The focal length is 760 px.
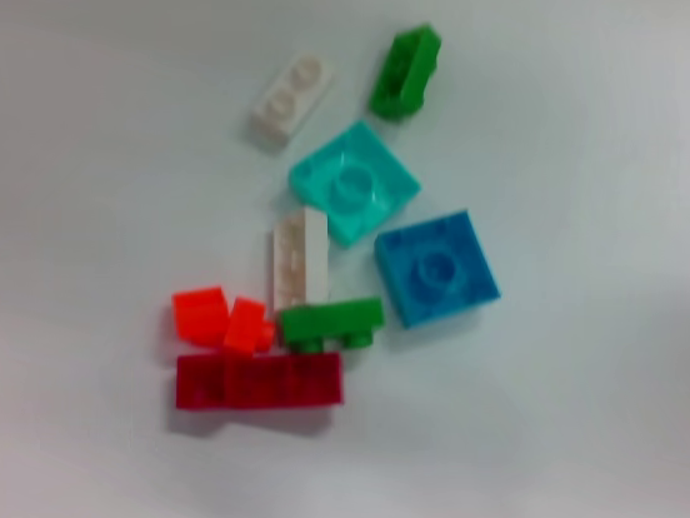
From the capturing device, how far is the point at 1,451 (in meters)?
0.212

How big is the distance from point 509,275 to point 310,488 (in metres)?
0.095

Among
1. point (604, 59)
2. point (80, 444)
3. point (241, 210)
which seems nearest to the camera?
point (80, 444)

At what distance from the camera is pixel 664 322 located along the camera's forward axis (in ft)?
0.849

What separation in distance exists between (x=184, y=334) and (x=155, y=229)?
0.130ft

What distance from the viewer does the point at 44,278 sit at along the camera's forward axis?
22.9cm

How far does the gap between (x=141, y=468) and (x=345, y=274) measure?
8.5cm

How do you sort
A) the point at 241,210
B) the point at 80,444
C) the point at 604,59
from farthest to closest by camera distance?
1. the point at 604,59
2. the point at 241,210
3. the point at 80,444

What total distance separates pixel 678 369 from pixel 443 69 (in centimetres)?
13.0

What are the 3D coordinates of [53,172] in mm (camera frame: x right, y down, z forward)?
(-92, -27, 239)

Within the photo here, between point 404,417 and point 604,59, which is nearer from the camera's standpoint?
point 404,417

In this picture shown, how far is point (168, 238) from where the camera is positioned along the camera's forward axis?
239mm

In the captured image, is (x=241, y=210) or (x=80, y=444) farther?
(x=241, y=210)

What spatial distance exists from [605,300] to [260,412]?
0.395 feet

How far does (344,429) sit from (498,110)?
12.6 cm

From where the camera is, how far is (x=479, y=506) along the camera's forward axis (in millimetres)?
229

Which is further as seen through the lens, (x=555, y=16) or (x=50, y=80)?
(x=555, y=16)

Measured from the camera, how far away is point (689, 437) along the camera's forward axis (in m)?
0.247

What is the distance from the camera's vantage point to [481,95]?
10.86 inches

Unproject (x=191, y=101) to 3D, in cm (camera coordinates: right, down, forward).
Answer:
(-5.1, -5.3, 25.5)

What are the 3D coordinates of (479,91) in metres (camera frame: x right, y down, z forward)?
(0.048, -0.060, 0.276)

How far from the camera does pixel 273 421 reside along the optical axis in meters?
0.227

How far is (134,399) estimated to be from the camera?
0.729 feet
